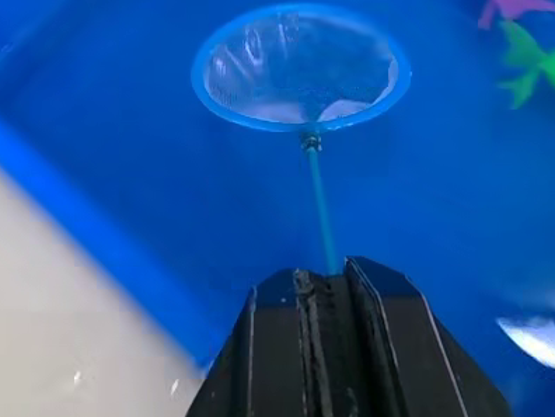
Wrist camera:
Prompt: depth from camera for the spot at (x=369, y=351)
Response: 2.6 in.

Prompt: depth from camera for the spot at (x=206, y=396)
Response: 2.5 in.

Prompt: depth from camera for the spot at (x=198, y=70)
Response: 7.6 in.

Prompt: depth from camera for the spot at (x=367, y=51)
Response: 7.6 in.

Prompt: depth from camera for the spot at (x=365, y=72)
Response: 7.6 in.

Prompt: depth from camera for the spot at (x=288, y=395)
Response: 2.3 in.

